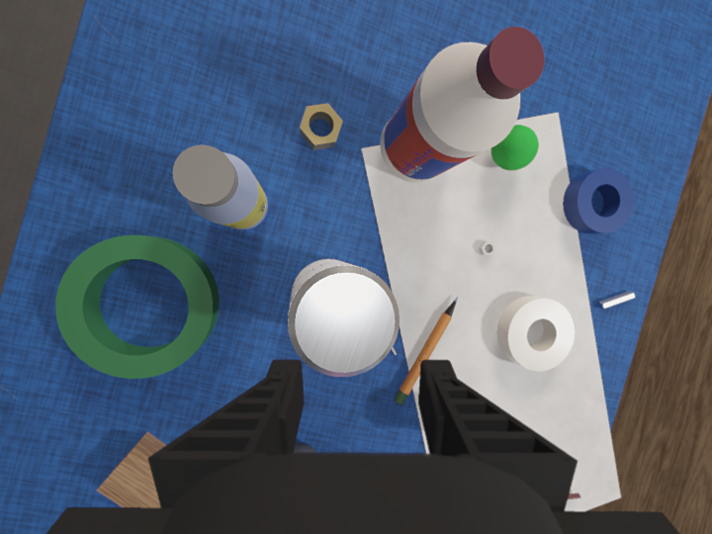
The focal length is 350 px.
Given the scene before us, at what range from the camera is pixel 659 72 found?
14.45 inches

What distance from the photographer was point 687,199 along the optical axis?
25.52 inches

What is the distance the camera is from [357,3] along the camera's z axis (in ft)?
1.03

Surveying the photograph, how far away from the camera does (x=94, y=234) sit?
0.29 meters

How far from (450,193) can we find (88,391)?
36.0cm

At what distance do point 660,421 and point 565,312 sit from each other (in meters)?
0.45

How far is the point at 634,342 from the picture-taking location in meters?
0.38

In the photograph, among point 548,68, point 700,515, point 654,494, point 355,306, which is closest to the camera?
point 355,306

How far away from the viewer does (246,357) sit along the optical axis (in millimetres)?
314

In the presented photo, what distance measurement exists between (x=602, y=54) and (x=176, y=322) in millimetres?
483

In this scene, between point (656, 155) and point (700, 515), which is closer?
point (656, 155)

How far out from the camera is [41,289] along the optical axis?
0.28m

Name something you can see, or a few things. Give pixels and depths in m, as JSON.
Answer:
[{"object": "can", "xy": [341, 317], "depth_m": 0.202}, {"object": "bottle", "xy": [220, 187], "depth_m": 0.183}, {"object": "ball", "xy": [516, 148], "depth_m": 0.304}, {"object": "nut", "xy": [323, 115], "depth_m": 0.304}, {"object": "pen", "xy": [425, 353], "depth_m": 0.330}]

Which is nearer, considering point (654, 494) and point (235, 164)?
point (235, 164)

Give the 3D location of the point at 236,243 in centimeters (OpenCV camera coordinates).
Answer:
(-10.4, -2.0, 30.8)

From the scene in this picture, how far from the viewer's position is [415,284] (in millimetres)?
334

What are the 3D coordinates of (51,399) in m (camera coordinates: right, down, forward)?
(-0.250, 0.109, 0.290)

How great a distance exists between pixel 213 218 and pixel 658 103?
0.45 m
